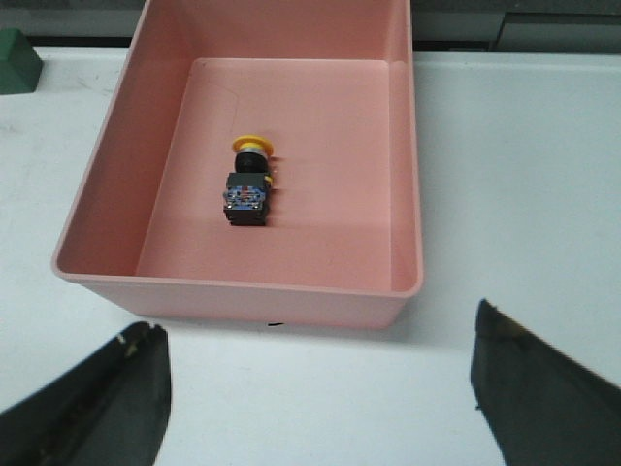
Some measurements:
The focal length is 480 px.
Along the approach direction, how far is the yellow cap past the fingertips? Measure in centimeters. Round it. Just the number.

33

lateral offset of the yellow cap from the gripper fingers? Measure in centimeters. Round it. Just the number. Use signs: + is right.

-6

